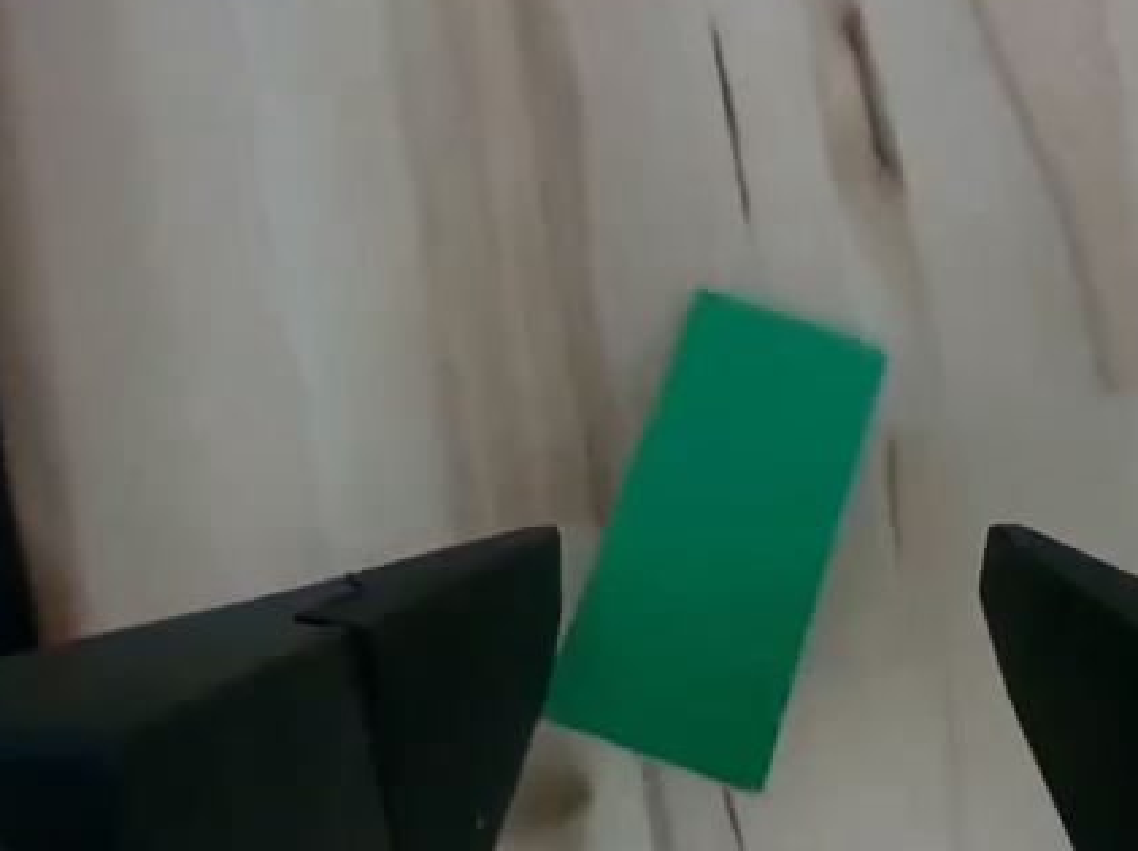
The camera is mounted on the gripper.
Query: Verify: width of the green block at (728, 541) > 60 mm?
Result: no
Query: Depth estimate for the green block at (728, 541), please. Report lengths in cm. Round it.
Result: 11 cm
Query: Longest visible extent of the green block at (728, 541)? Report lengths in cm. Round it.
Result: 6 cm
